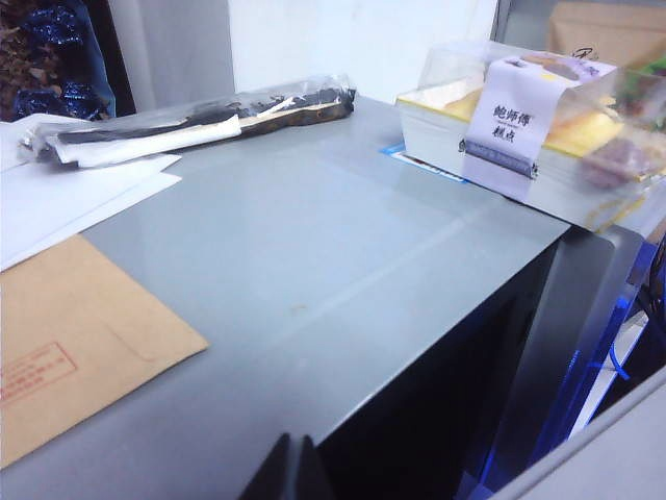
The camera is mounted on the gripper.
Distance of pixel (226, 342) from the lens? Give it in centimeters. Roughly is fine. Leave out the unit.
15
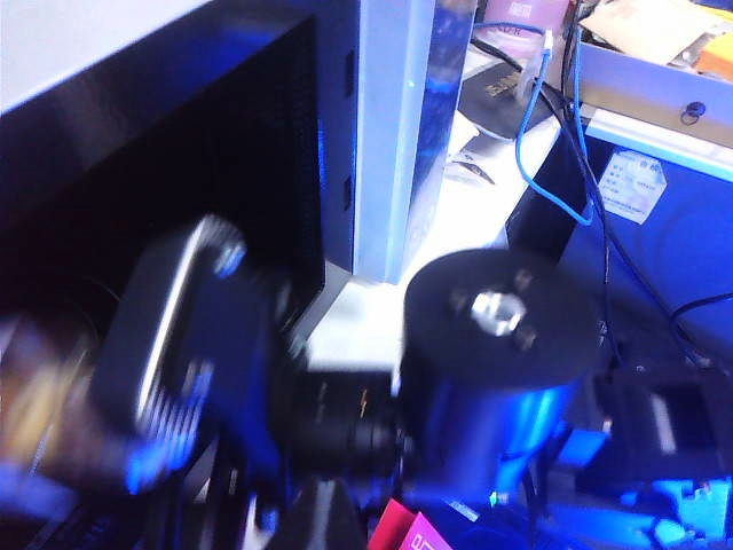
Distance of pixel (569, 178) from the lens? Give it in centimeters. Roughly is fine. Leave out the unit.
66
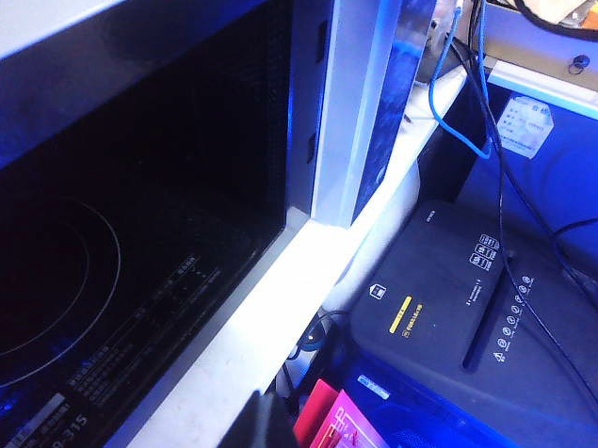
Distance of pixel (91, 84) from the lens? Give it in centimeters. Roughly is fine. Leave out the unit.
12
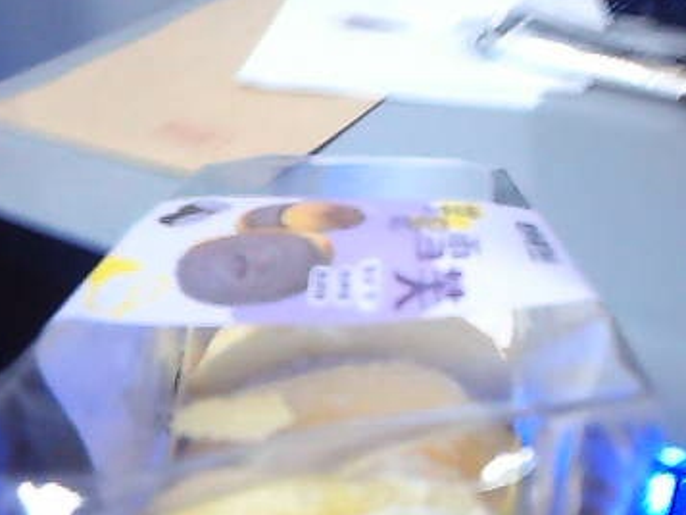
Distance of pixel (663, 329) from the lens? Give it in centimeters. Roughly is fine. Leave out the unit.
25
